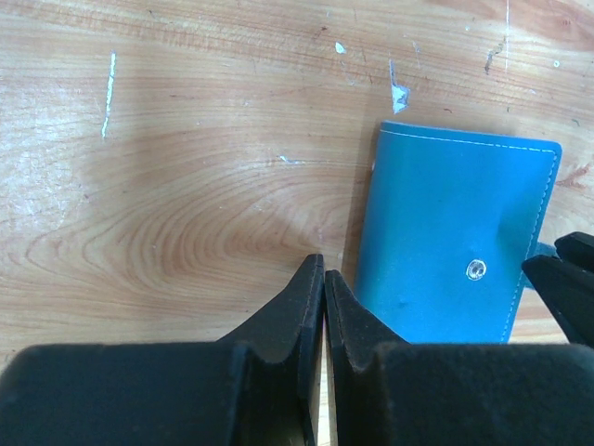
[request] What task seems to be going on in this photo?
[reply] Handling a small blue case
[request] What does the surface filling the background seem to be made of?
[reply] It seems to be made of wood.
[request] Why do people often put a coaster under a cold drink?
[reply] A coaster keeps moisture from the glass from marking the furniture.
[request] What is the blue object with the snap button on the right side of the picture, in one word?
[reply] Wallet
[request] Along the viewing direction, how far away is the card holder at <452, 214>? Answer in a sentence.
[reply] The scene depth at the card holder at <452, 214> is 145 mm.
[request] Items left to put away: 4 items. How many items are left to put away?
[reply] There are 4 items left to put away.
[request] If I drew a straight line from the card holder at <452, 214> to pixel <212, 336>, how long would it be? Answer in a sentence.
[reply] The real-world distance between the card holder at <452, 214> and pixel <212, 336> is approximately 99 mm.
[request] the depth at pixel <440, 337>? Answer in a sentence.
[reply] From the viewpoint of this photo, pixel <440, 337> is 162 mm away.
